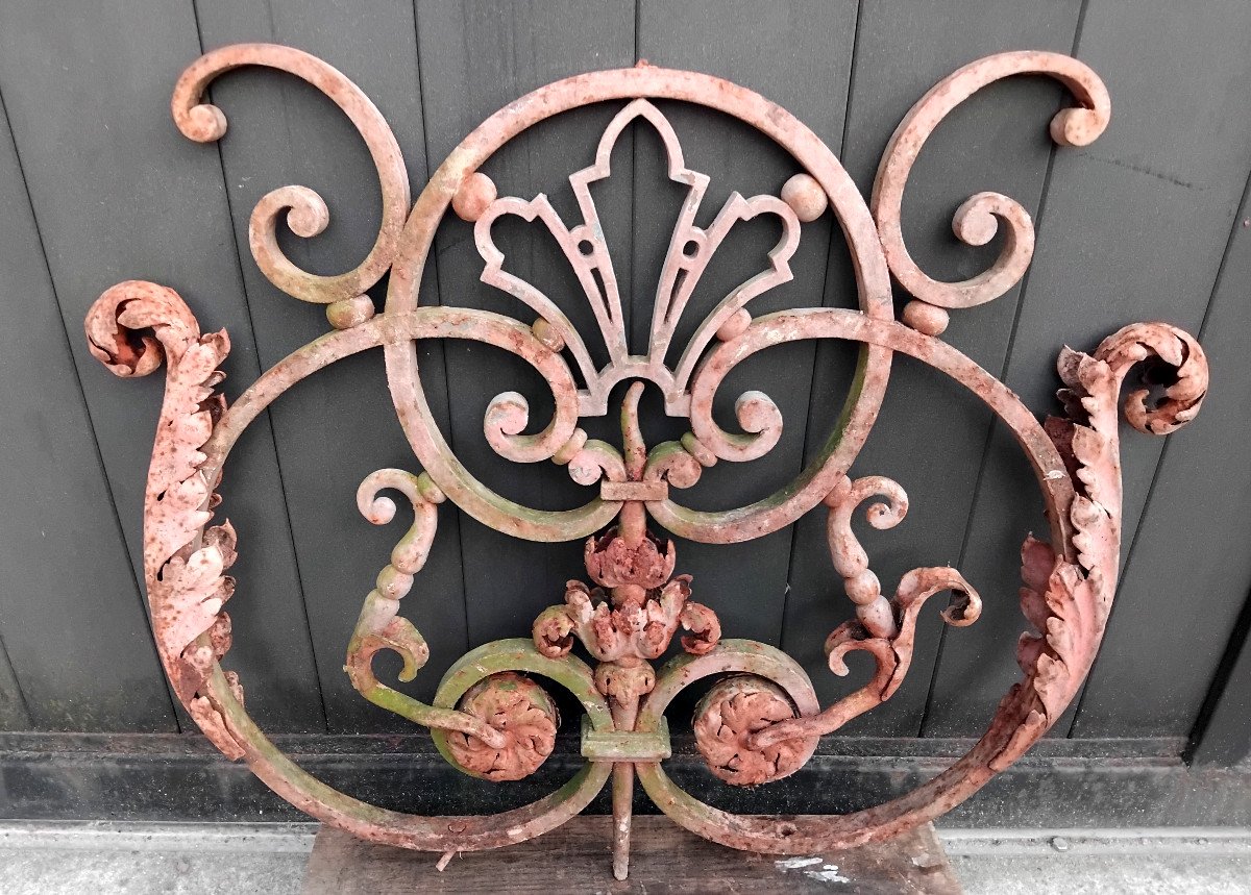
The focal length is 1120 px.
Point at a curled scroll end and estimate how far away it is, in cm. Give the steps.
Location: (1158, 373)
Edge pixels: (1133, 324), (1182, 425)
Size in the image = √((1182 − 1133)² + (425 − 324)²) = 112 px
Actual size ≈ 10.1 cm
Distance from the camera = focal length × actual size ÷ size in the image = 1120 × 10.1 ÷ 112 = 101.0 cm
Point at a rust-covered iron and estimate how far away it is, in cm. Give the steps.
Location: (634, 471)
Edge pixels: (154, 464), (1190, 419)
Size in the image = √((1190 − 154)² + (464 − 419)²) = 1037 px
Actual size ≈ 93.0 cm
Distance from the camera = focal length × actual size ÷ size in the image = 1120 × 93.0 ÷ 1037 = 100.4 cm
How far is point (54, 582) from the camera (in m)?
1.140
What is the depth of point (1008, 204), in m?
0.942
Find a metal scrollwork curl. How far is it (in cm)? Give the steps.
Location: (302, 196)
Edge pixels: (227, 46), (373, 283)
Size in the image = √((373 − 227)² + (283 − 46)²) = 278 px
Actual size ≈ 23.2 cm
Distance from the camera = focal length × actual size ÷ size in the image = 1120 × 23.2 ÷ 278 = 93.5 cm
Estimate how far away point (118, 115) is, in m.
0.953
